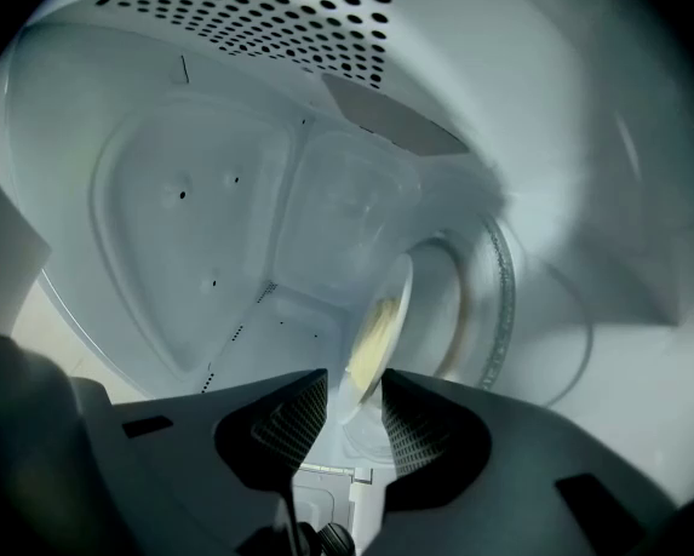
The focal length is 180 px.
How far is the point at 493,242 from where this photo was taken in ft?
0.274

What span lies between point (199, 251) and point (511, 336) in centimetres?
21.7

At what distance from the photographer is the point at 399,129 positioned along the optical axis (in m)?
0.099

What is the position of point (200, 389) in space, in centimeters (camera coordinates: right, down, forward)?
(-15.7, 11.7, 14.6)

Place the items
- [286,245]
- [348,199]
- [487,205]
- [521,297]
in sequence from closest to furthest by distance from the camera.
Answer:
1. [521,297]
2. [487,205]
3. [348,199]
4. [286,245]

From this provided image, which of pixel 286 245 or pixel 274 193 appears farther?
pixel 286 245

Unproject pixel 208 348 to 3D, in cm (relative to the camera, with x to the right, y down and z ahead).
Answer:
(-15.1, 7.5, 16.6)

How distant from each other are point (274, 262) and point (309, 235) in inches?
3.12

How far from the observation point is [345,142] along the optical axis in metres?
0.192

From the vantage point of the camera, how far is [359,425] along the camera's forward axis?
0.489 feet

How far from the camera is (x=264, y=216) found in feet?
0.720

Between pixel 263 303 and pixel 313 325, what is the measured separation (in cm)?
9.2

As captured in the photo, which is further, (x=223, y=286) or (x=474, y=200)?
(x=223, y=286)

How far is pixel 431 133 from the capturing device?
0.079 m

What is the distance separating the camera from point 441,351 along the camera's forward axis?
0.100 meters

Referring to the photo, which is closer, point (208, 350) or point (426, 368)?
point (426, 368)

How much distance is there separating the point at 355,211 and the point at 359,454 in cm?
28.4

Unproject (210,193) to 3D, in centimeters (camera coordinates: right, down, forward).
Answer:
(-10.6, -6.6, 11.7)

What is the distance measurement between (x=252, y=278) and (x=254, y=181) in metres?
0.141

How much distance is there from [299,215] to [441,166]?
0.190 m

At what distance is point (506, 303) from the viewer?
0.223ft

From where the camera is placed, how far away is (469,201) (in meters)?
0.113

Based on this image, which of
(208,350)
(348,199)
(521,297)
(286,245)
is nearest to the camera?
(521,297)
